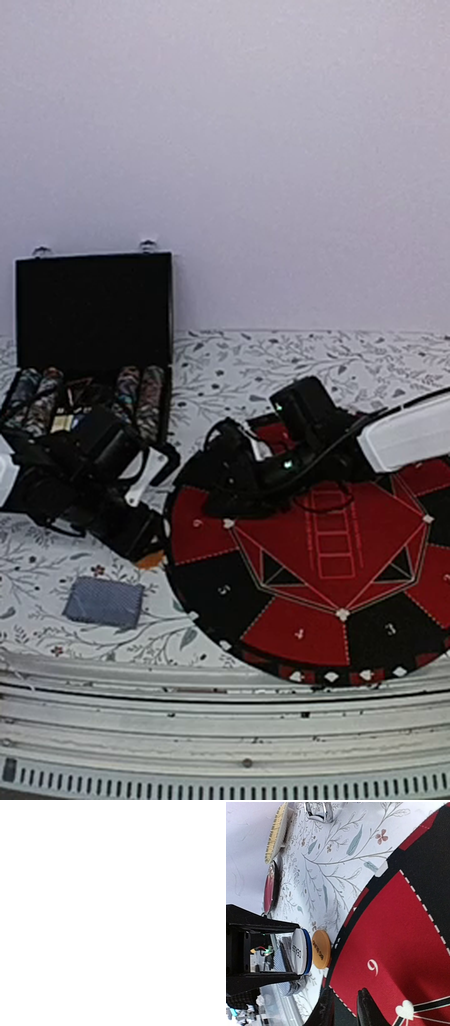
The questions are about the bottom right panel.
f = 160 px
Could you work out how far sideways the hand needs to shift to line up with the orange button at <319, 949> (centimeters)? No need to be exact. Left 3 cm.
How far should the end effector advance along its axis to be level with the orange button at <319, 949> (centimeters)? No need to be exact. 9 cm.
